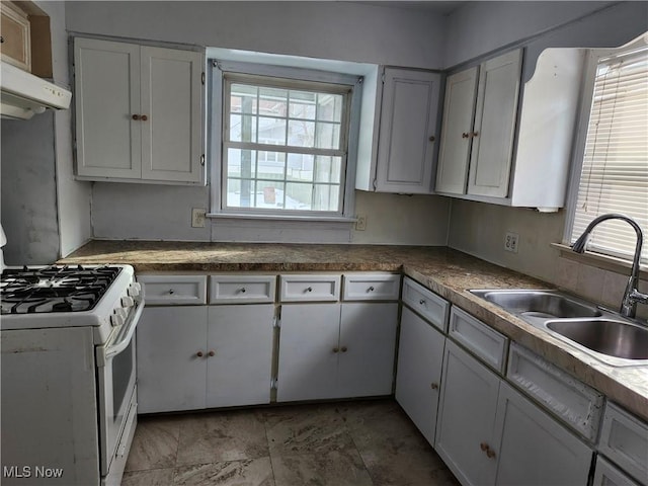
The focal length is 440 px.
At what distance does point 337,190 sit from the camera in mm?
2988

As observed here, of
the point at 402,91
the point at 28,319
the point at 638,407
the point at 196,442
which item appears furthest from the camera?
the point at 402,91

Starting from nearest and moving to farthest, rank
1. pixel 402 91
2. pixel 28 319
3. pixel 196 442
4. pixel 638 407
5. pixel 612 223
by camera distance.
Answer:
pixel 638 407, pixel 28 319, pixel 612 223, pixel 196 442, pixel 402 91

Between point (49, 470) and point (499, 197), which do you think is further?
point (499, 197)

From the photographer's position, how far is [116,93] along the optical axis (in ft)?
7.51

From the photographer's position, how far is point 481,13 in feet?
7.68

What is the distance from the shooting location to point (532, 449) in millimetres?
1468

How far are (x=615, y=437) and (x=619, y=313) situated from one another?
2.28ft

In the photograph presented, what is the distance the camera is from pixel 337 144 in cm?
295

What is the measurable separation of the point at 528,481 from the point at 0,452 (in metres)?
1.79

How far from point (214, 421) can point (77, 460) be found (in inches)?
35.2

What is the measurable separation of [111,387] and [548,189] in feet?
6.73

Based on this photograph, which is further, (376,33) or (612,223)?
(376,33)

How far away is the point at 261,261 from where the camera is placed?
2.29 m

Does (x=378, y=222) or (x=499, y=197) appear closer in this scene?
(x=499, y=197)

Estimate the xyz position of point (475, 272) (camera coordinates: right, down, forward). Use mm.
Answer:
(802, 158, 2322)

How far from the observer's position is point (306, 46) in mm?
2486

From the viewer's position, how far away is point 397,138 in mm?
2672

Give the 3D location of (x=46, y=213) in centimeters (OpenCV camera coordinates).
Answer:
(-132, -14, 208)

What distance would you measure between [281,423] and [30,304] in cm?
141

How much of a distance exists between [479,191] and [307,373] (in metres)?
1.37

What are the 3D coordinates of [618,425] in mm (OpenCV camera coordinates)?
(773, 481, 1152)

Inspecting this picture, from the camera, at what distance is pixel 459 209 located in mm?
3018
